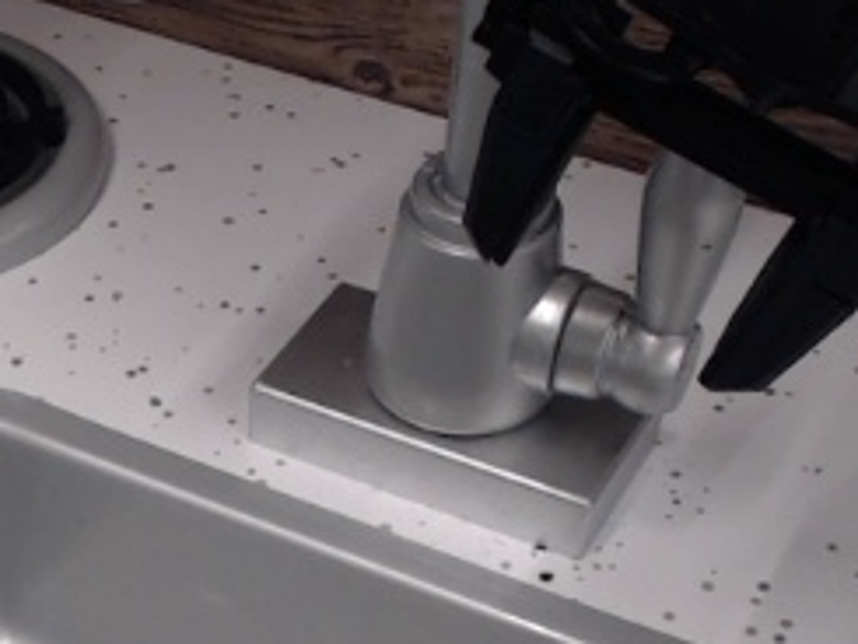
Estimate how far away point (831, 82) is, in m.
0.376
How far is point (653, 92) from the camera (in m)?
0.399
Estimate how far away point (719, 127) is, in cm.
39.8
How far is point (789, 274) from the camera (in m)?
0.405
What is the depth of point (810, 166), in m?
0.397
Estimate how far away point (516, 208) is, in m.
0.418
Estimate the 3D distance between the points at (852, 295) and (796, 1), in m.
0.058
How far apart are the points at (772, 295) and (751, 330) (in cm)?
0.8
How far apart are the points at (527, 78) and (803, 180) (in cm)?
5.5
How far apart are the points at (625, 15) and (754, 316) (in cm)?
6.4
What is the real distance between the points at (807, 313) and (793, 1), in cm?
6.1
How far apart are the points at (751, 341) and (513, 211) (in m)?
0.053
